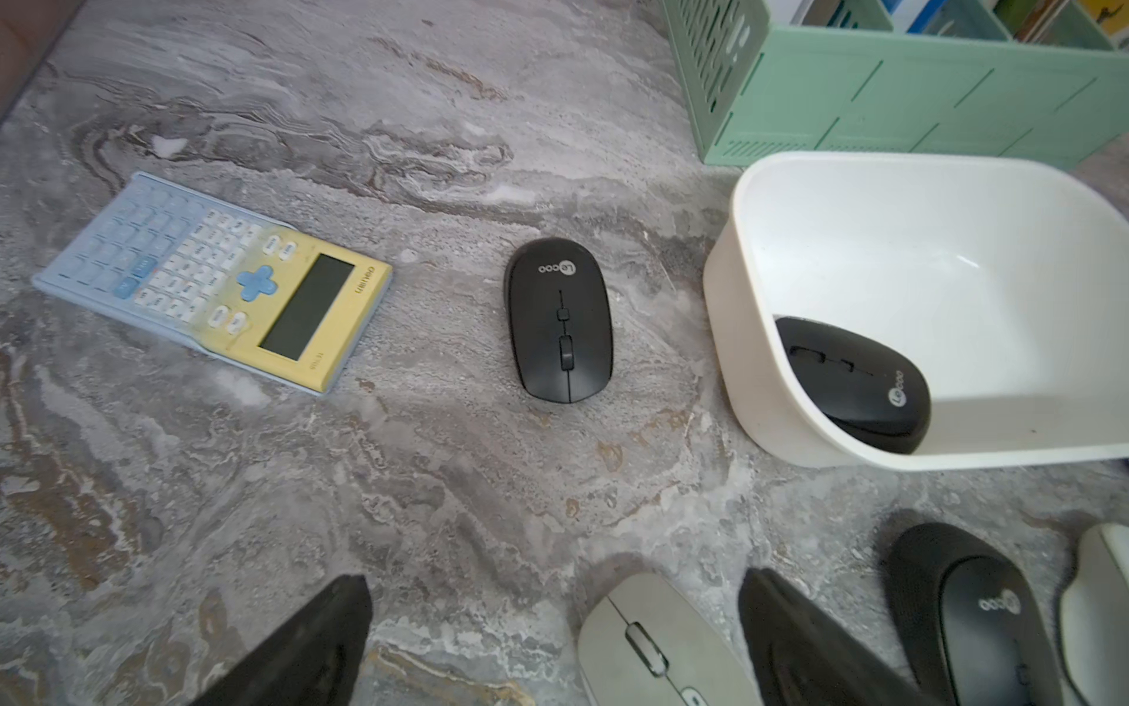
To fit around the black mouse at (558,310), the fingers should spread 5.5 cm.
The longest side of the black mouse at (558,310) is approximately 8.9 cm.
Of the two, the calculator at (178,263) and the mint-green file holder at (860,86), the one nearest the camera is the calculator.
